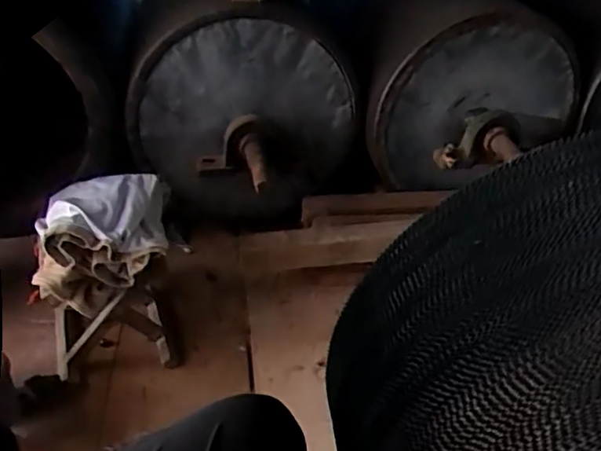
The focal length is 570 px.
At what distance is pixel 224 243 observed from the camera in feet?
4.891

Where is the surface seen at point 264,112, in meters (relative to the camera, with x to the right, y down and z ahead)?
(-0.087, -0.274, 1.380)

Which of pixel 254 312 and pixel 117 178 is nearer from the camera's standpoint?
pixel 117 178

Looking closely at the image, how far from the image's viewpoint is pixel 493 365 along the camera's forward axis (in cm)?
46.0

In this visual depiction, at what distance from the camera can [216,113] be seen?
1360mm

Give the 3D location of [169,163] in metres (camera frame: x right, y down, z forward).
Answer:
(-0.325, -0.152, 1.401)

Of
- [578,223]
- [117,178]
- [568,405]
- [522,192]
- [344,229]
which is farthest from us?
[344,229]

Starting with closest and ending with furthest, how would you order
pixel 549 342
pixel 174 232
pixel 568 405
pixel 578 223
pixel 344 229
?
pixel 568 405
pixel 549 342
pixel 578 223
pixel 344 229
pixel 174 232

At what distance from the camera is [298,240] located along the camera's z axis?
127.3 centimetres

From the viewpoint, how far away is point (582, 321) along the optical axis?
0.431 metres

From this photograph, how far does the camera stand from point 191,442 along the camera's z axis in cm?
55.1

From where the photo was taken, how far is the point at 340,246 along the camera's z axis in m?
1.280

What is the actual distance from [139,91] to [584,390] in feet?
3.625

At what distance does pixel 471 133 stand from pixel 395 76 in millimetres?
230

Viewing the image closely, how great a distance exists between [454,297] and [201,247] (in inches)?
41.32

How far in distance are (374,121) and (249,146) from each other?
0.315m

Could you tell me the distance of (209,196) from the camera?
4.808 feet

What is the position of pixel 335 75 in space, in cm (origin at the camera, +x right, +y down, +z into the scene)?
(8.2, -35.2, 132.8)

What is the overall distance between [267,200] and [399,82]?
431mm

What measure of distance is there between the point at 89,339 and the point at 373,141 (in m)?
0.783

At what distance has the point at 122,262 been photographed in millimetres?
1008

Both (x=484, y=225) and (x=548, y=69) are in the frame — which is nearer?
(x=484, y=225)

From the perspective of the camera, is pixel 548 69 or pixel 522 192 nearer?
pixel 522 192
